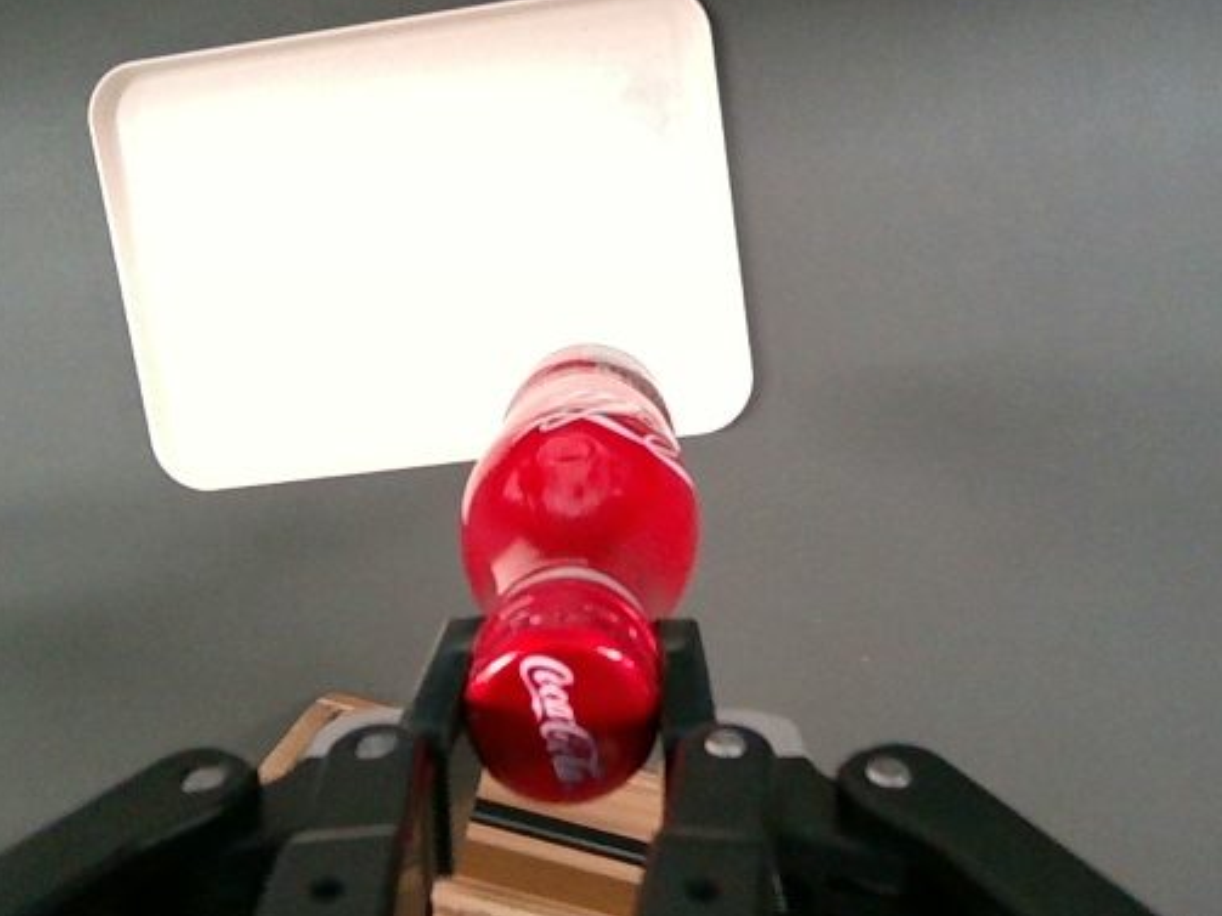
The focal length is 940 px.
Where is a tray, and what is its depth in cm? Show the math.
Pixel: (387, 217)
Edge pixels: (120, 277), (730, 201)
Span in pixels = sqrt((730 - 120)^2 + (277 - 201)^2) = 615 px
True span ≈ 37.8 cm
Distance = focal length * true span / span in pixels = 940 * 37.8 / 615 = 57.8 cm
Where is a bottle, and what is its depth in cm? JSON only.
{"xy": [574, 496], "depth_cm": 17.6}
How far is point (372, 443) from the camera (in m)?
0.582
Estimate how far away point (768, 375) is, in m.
0.565
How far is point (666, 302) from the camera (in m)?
0.561
